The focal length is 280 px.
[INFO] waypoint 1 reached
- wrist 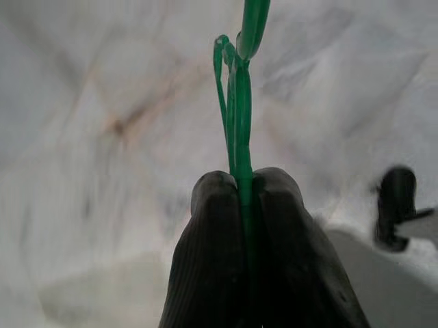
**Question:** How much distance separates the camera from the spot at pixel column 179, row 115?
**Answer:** From where the picture was taken, the spot at pixel column 179, row 115 is about 64.8 centimeters away.

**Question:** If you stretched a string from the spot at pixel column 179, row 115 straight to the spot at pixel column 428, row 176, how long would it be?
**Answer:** A straight line from the spot at pixel column 179, row 115 to the spot at pixel column 428, row 176 would be 57.9 centimeters long.

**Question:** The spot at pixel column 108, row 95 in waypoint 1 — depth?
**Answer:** The spot at pixel column 108, row 95 in waypoint 1 appears at a camera distance of 66.2 centimeters.

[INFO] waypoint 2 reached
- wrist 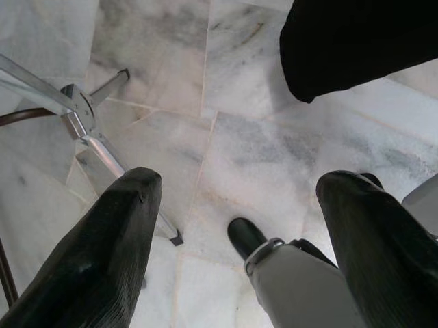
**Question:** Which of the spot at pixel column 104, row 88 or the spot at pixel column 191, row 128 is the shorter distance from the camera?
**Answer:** Weighing the spot at pixel column 104, row 88 against the spot at pixel column 191, row 128 for camera distance, the nearer is the spot at pixel column 104, row 88.

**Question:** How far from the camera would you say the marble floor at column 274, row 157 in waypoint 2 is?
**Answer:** The marble floor at column 274, row 157 in waypoint 2 sits 67.2 centimeters from the camera.

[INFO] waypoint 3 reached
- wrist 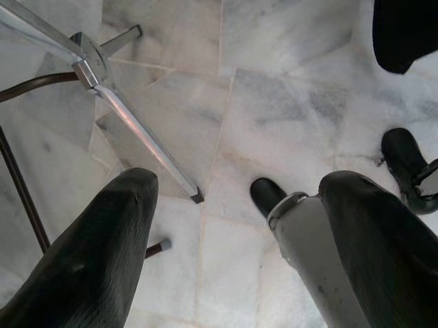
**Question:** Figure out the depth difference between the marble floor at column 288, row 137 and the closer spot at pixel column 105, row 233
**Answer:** The distance from the camera to the marble floor at column 288, row 137 exceeds that to the spot at pixel column 105, row 233 by 57.8 centimeters.

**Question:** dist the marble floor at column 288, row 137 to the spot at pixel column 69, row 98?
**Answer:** As the crow flies, the marble floor at column 288, row 137 to the spot at pixel column 69, row 98 is 55.5 centimeters.

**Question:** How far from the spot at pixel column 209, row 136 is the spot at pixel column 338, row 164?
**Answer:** A string stretched from the spot at pixel column 338, row 164 to the spot at pixel column 209, row 136 would measure 30.2 centimeters.

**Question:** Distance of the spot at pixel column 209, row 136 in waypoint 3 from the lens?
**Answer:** In camera coordinates, the spot at pixel column 209, row 136 in waypoint 3 has a depth of 66.2 centimeters.

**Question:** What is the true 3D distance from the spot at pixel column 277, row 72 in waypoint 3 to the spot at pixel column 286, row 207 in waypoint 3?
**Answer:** Between the spot at pixel column 277, row 72 in waypoint 3 and the spot at pixel column 286, row 207 in waypoint 3, the distance is 44.4 centimeters.

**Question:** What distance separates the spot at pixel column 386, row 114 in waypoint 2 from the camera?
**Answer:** Measured from the camera, the spot at pixel column 386, row 114 in waypoint 2 is 67.2 centimeters away.

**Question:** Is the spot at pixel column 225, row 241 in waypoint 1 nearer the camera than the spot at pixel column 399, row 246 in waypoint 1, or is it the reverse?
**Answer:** Between the spot at pixel column 399, row 246 in waypoint 1 and the spot at pixel column 225, row 241 in waypoint 1, the nearer to the camera turns out to be the spot at pixel column 225, row 241 in waypoint 1.

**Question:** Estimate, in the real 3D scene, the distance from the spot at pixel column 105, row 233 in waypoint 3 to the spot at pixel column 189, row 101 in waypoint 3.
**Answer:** The spot at pixel column 189, row 101 in waypoint 3 lies at a distance from the spot at pixel column 105, row 233 in waypoint 3 of about 63.4 centimeters.

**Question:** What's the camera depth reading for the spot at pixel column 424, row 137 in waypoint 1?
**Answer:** Relative to the camera, the spot at pixel column 424, row 137 in waypoint 1 sits at a depth of 61.7 centimeters.

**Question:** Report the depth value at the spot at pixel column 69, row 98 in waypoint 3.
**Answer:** The spot at pixel column 69, row 98 in waypoint 3 has a depth from the camera of 71.0 centimeters.

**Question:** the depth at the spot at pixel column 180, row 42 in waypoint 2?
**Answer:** In camera coordinates, the spot at pixel column 180, row 42 in waypoint 2 has a depth of 72.6 centimeters.

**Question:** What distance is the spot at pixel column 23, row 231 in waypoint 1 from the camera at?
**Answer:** Measured from the camera, the spot at pixel column 23, row 231 in waypoint 1 is 69.0 centimeters away.

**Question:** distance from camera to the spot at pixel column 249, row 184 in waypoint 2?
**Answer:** In camera coordinates, the spot at pixel column 249, row 184 in waypoint 2 has a depth of 66.5 centimeters.

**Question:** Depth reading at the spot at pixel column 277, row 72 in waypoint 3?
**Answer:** The distance between the camera and the spot at pixel column 277, row 72 in waypoint 3 comes out to 64.7 centimeters.

